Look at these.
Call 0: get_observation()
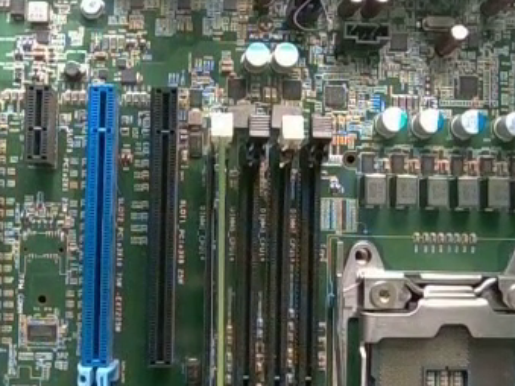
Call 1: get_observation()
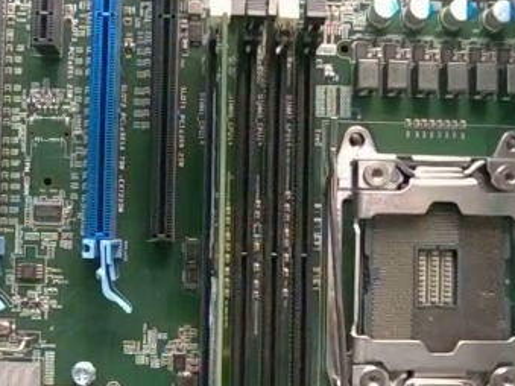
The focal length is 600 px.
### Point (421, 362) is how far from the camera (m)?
0.208 m.

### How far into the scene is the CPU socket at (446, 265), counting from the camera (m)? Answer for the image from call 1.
0.216 m.

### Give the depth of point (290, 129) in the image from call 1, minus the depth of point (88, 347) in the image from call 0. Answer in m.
0.028 m.

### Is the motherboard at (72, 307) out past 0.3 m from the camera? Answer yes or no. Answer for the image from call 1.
No.

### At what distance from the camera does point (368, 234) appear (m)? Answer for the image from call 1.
0.211 m.

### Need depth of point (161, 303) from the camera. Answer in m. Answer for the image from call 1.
0.203 m.

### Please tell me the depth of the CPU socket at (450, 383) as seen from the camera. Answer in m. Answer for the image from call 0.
0.205 m.

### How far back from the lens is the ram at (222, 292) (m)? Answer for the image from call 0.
0.195 m.

